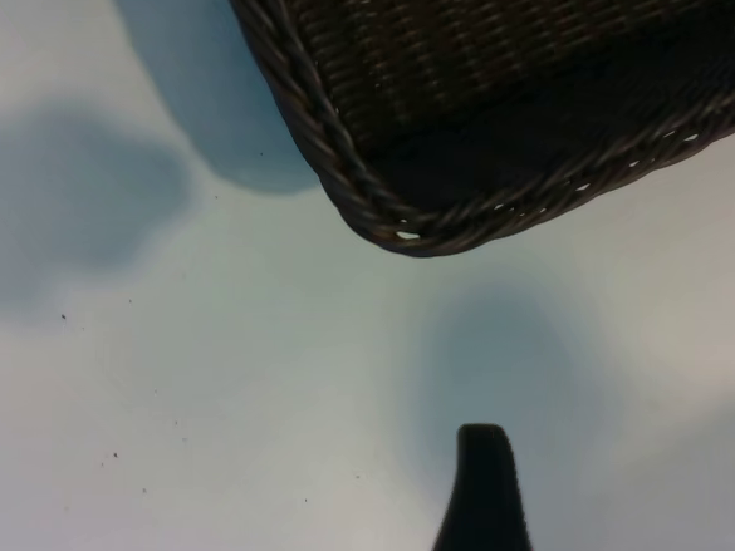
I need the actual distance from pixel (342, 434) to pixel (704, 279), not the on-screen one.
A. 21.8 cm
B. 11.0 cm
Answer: A
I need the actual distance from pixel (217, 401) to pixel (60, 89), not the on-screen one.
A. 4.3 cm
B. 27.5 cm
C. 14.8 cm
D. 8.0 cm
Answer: C
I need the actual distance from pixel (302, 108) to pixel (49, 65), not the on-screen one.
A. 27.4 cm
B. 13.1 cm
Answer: B
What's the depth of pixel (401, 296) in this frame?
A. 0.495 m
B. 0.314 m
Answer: B
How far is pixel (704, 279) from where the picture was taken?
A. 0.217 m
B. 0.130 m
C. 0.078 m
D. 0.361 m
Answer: D
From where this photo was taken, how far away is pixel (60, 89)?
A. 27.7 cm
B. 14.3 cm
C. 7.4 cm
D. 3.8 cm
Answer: A
